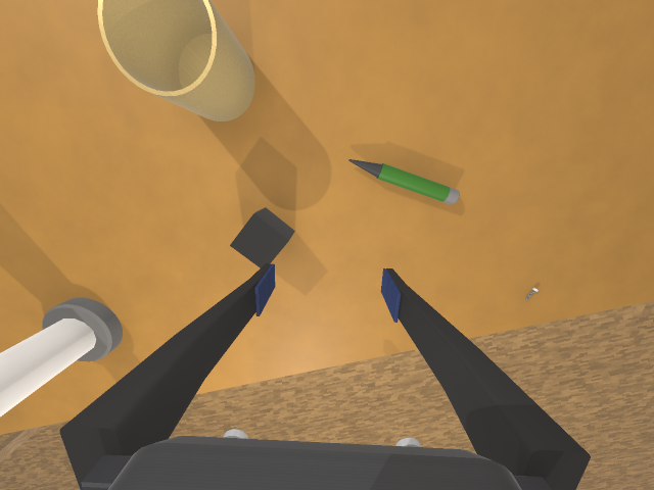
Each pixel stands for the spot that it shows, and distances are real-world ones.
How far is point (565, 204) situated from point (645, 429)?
2.041m

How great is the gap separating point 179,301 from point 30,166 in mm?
222

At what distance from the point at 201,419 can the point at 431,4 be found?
177.7cm

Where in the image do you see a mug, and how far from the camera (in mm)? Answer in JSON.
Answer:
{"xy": [180, 54], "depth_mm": 232}

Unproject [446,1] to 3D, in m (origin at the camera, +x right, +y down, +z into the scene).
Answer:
(0.112, -0.229, 0.222)

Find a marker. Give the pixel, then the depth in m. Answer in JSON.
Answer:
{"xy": [410, 182], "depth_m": 0.253}

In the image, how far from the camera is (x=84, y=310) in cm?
30.2

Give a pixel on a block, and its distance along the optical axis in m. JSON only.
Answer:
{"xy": [263, 237], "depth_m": 0.244}

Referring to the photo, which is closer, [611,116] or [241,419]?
[611,116]

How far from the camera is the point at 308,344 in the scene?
335 mm

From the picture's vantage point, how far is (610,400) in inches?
48.06

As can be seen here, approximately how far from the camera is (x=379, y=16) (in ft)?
0.740

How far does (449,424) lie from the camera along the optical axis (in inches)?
50.46

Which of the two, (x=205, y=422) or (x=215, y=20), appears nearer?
(x=215, y=20)

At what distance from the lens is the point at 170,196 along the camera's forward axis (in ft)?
0.910

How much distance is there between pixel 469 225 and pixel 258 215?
244mm

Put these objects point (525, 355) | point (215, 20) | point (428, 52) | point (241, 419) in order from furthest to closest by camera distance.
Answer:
point (241, 419) → point (525, 355) → point (428, 52) → point (215, 20)

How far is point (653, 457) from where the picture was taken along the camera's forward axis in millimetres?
1336

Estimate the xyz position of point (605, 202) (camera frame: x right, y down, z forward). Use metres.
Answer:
(0.322, -0.049, 0.273)

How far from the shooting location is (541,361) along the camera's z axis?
1156mm
